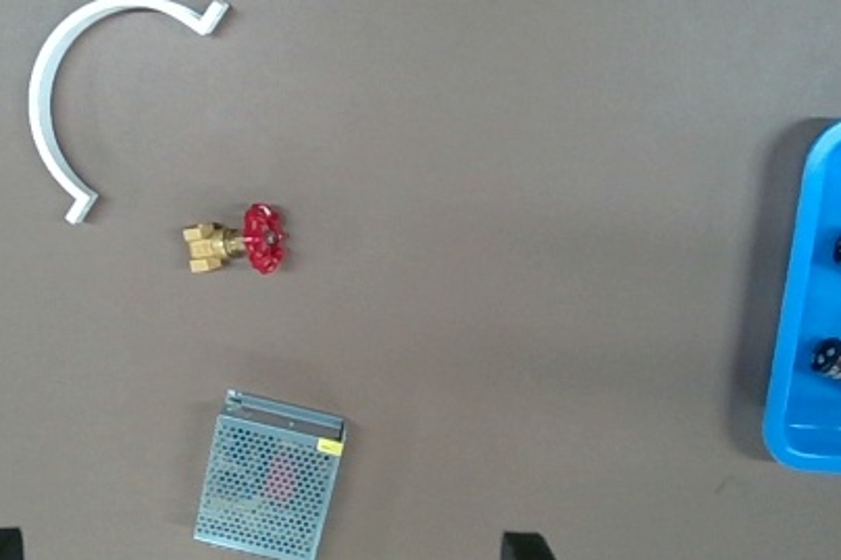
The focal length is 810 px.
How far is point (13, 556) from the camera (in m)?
0.147
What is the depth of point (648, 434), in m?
0.637
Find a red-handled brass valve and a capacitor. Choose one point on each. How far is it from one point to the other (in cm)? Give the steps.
Red-handled brass valve: at (261, 236), depth ≈ 58.1 cm
Capacitor: at (835, 357), depth ≈ 58.7 cm
Difference in the image plane ≈ 42.9 cm
Depth difference = 58.7 - 58.1 = 0.6 cm
Straight-line distance = sqrt(difference in the image plane^2 + depth difference^2) = sqrt(42.9^2 + 0.6^2) = 42.9 cm
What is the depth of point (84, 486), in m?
0.682
